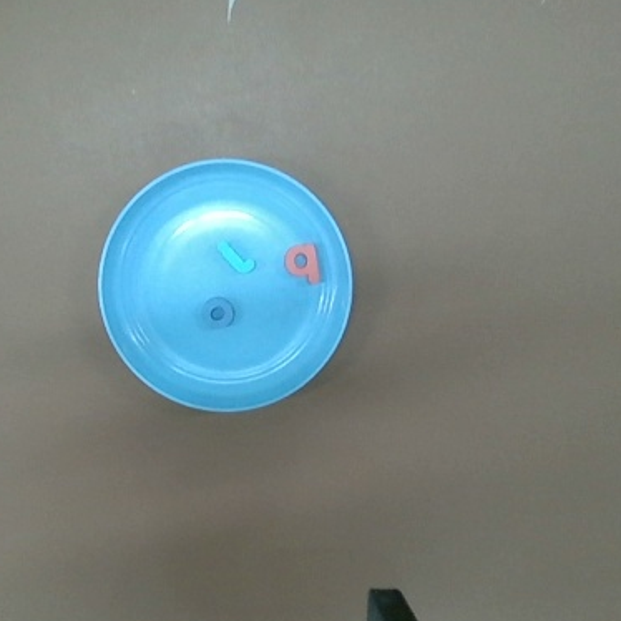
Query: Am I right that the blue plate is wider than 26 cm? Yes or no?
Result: No
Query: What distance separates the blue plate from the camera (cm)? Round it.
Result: 52 cm
